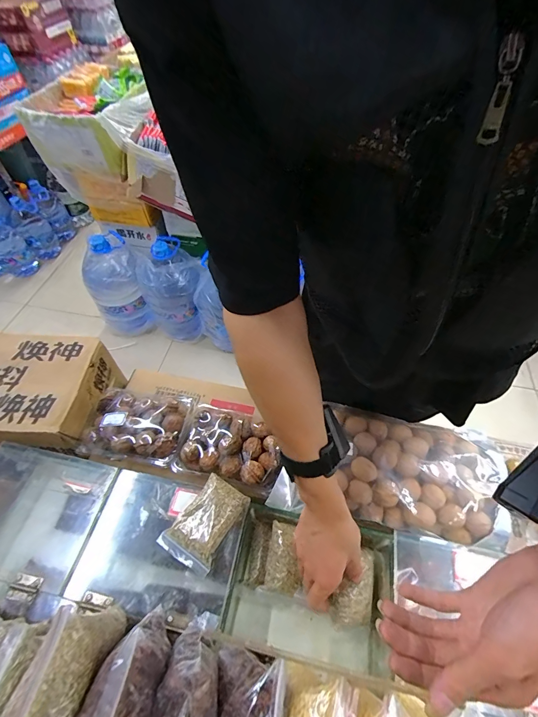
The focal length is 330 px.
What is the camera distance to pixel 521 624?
0.230m

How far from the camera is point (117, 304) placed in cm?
129.4

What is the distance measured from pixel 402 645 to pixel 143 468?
0.400m

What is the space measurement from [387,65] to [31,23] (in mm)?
1914

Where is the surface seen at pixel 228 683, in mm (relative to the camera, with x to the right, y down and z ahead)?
(-39, 311, 316)

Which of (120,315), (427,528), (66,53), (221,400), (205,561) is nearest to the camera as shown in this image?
(205,561)

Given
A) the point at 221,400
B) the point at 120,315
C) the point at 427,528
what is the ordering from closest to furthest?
the point at 427,528, the point at 221,400, the point at 120,315

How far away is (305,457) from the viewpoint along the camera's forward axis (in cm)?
35.3

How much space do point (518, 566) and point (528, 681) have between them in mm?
71

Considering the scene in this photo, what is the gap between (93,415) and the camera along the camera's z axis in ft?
1.827

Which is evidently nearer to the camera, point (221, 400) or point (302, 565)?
point (302, 565)

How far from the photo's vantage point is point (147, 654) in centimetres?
29.9

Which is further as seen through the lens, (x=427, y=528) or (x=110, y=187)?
(x=110, y=187)

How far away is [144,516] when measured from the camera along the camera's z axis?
20.14 inches

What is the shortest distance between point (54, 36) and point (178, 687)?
2.257m

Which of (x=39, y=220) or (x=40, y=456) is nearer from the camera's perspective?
(x=40, y=456)

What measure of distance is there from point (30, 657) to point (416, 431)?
21.47 inches

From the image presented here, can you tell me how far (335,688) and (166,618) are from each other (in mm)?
220

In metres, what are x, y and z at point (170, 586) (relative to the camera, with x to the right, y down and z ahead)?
(-0.143, 0.331, 0.480)

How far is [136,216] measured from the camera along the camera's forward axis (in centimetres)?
120.0

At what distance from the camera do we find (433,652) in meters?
0.274

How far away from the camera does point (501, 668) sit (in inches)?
8.98

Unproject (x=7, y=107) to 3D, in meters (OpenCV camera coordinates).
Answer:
(-1.088, -1.041, 1.376)
